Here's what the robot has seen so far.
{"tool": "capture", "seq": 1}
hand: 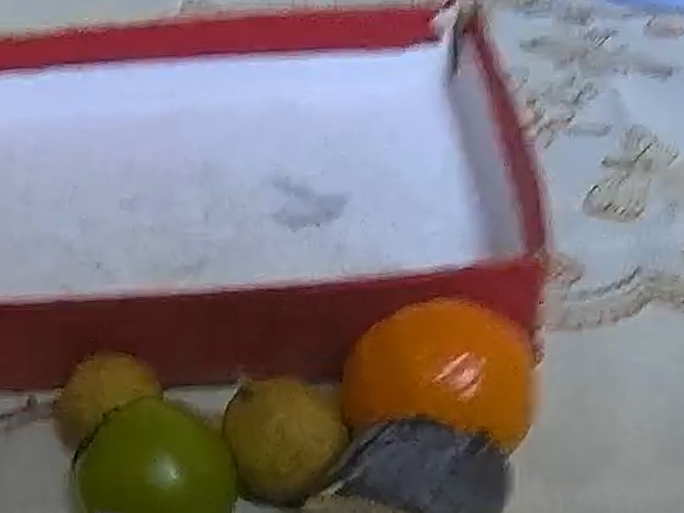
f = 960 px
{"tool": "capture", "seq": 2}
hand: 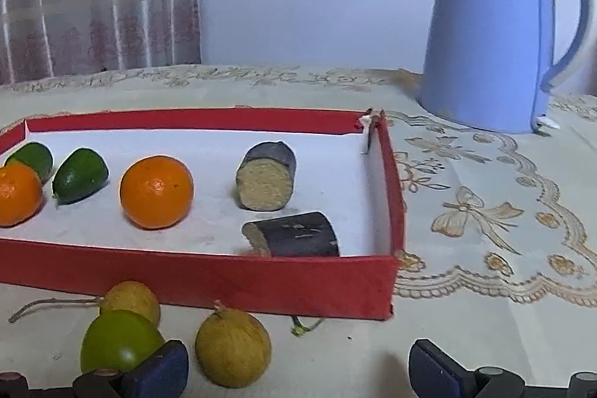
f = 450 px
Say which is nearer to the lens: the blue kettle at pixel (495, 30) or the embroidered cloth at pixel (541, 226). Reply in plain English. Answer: Of the blue kettle at pixel (495, 30) and the embroidered cloth at pixel (541, 226), the camera is closer to the embroidered cloth.
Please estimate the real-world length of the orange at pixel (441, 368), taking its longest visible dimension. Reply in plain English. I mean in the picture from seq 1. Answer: The real-world length of the orange at pixel (441, 368) comes to approximately 4.2 cm.
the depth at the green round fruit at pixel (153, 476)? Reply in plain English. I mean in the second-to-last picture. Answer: In camera coordinates, the green round fruit at pixel (153, 476) has a depth of 18.7 cm.
